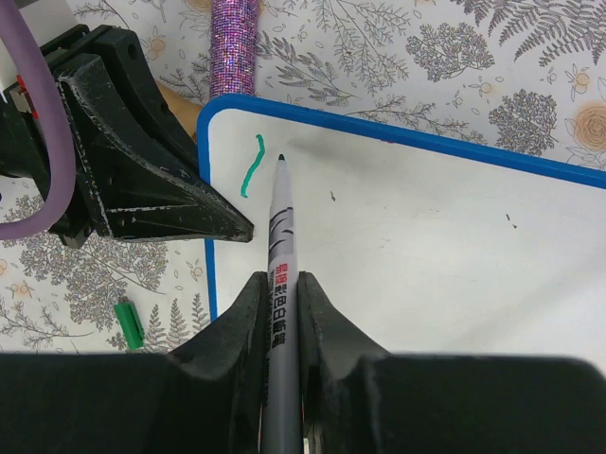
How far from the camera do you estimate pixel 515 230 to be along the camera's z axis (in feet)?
0.674

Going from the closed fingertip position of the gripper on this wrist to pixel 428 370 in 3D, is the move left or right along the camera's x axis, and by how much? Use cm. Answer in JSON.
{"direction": "right", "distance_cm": 1.7}

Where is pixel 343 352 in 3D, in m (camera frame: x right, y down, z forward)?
(0.008, 0.024, 0.077)

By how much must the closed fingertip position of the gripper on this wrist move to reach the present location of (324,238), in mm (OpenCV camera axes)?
(20, -13, 95)

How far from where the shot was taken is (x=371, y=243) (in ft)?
0.781

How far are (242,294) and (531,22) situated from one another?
381 millimetres

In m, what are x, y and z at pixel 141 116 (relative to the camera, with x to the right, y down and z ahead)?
(-0.082, -0.056, 0.204)

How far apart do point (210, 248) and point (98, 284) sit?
0.151m

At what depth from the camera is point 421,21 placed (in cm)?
36.3

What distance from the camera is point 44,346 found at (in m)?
0.345

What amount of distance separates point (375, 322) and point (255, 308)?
0.200 metres

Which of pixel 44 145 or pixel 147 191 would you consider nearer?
pixel 44 145

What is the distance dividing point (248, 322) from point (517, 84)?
35.9 cm

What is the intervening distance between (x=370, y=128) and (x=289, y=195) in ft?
0.163

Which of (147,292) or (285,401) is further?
(147,292)

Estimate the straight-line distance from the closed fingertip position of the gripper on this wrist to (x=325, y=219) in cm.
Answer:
9.0

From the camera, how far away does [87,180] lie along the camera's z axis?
0.197m

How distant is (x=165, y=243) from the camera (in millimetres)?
351

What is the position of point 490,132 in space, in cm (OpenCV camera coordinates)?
(15.9, -8.0, 35.6)

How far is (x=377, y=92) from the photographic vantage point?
1.176ft

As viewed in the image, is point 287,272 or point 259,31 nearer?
point 287,272

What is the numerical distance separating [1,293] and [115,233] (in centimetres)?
21.4

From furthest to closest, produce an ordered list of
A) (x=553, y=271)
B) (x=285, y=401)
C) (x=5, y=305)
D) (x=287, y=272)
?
(x=5, y=305) → (x=553, y=271) → (x=287, y=272) → (x=285, y=401)

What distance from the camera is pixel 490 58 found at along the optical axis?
0.360 m

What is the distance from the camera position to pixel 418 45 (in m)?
0.361

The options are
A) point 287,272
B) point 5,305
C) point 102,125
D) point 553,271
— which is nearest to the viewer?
point 287,272

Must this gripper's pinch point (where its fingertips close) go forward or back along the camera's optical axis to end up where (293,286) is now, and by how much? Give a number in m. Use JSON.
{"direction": "back", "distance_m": 0.020}
